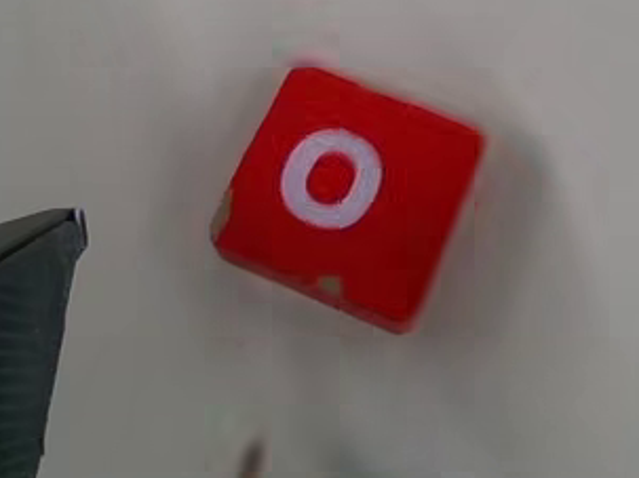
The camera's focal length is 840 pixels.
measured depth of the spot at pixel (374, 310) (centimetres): 12.1
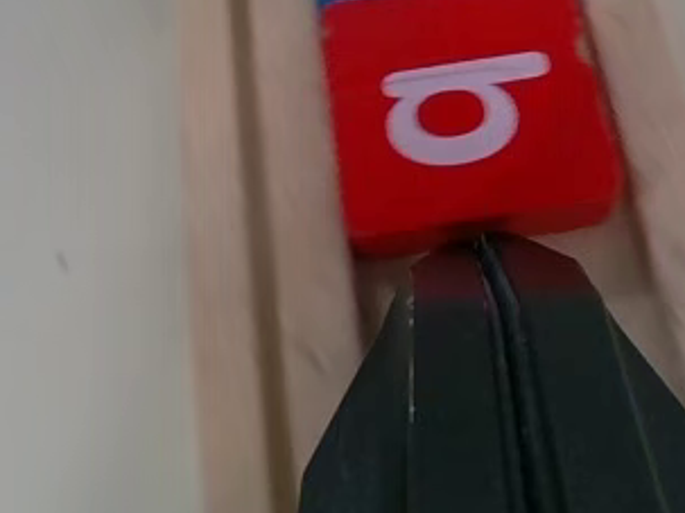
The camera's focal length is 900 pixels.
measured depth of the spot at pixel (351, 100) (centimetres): 9.7
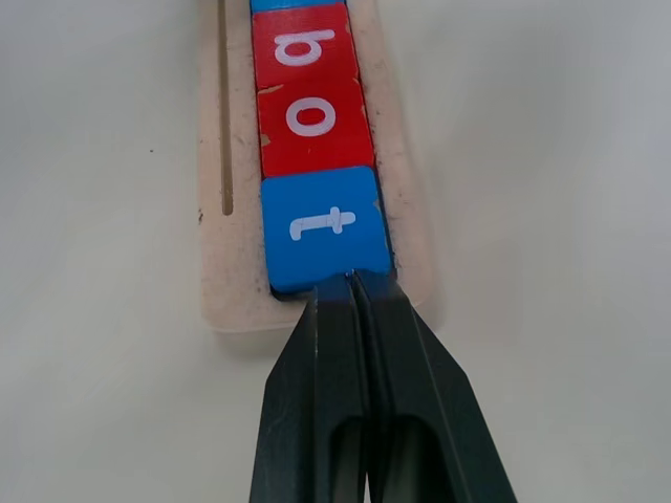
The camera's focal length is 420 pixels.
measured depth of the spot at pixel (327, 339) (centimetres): 6.7
